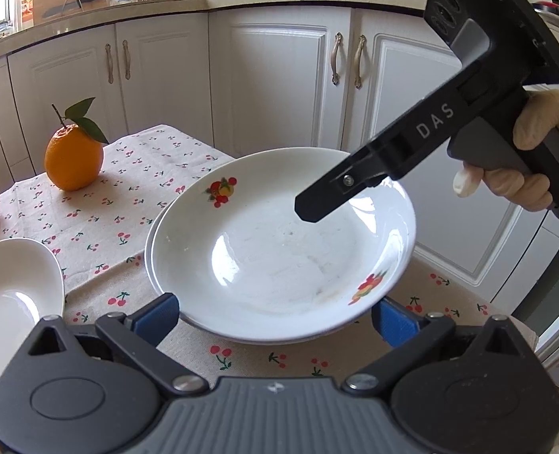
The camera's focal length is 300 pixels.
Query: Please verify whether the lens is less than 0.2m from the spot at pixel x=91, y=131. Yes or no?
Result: no
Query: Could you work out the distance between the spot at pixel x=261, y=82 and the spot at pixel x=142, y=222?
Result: 0.810m
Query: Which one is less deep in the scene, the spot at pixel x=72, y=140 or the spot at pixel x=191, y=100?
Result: the spot at pixel x=72, y=140
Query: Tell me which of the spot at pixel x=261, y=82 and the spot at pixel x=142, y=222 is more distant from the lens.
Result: the spot at pixel x=261, y=82
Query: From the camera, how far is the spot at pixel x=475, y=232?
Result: 0.637m
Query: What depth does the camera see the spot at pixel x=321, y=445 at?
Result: 0.042m
